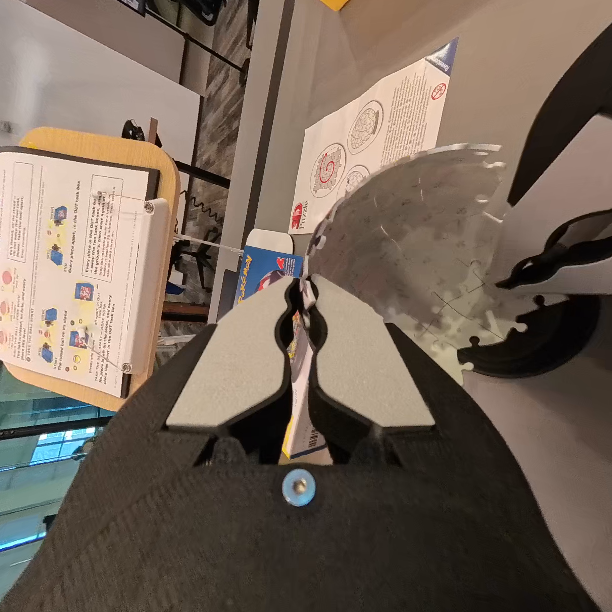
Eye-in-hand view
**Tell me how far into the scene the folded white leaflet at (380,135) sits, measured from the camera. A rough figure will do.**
Roughly 10 inches.

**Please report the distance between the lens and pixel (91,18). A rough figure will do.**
Roughly 135 inches.

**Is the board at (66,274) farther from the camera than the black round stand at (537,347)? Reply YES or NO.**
YES.

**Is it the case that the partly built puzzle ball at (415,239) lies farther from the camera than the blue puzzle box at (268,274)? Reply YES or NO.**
NO.

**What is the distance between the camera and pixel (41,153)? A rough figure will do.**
Roughly 13 inches.

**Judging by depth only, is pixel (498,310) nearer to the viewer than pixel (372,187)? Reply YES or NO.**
NO.

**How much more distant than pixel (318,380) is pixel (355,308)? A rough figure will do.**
Roughly 1 inch.

